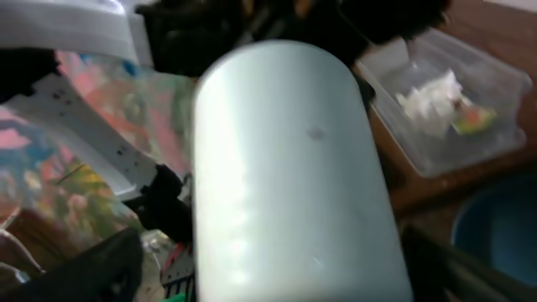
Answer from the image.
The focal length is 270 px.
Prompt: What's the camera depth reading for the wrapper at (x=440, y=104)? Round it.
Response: 41 cm.

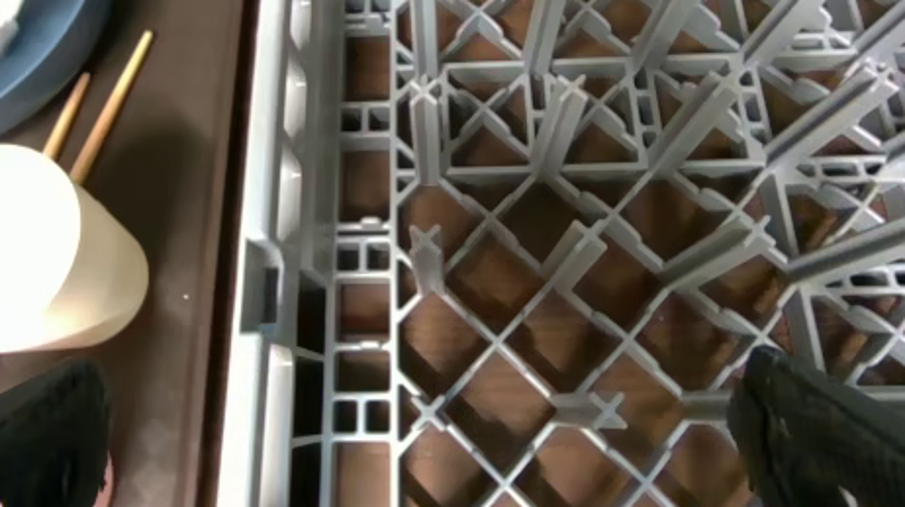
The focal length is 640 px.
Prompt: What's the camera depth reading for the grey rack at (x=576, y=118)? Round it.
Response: 24 cm.

